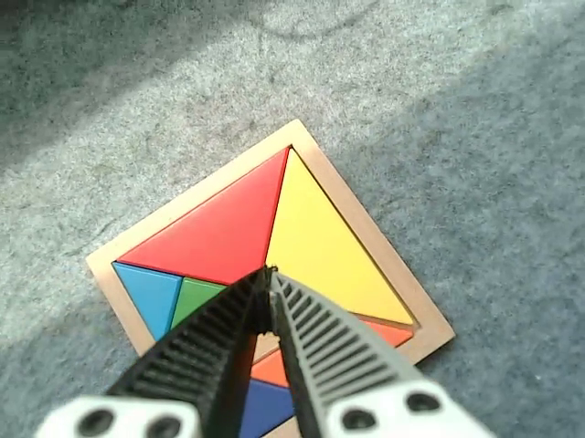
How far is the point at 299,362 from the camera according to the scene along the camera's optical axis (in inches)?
3.58

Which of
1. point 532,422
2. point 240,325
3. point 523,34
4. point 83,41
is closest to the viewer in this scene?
point 240,325

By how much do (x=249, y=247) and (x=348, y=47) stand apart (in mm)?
113

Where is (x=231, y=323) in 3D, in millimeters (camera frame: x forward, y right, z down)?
(103, -15, 26)

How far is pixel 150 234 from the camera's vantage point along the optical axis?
19.3 cm

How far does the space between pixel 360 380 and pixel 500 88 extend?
0.174 metres

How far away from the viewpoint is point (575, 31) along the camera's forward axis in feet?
0.656

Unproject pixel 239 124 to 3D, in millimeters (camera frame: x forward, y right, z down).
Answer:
(208, -26, -48)

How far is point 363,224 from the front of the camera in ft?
0.611

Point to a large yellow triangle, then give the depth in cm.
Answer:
[321,247], 18.7 cm

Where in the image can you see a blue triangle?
(146, 292)

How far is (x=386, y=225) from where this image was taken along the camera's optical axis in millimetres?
193

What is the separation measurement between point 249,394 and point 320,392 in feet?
0.351

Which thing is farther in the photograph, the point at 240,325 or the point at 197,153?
the point at 197,153

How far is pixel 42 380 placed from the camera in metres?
0.195

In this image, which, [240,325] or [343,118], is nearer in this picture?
[240,325]

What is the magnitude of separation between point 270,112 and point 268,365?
4.74 inches

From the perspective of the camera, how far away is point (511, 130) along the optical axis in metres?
0.195

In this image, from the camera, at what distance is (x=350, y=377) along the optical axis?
3.28 inches

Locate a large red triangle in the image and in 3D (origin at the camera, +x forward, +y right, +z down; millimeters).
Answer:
[219,234], at (189, -33, 7)

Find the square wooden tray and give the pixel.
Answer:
[369, 247]
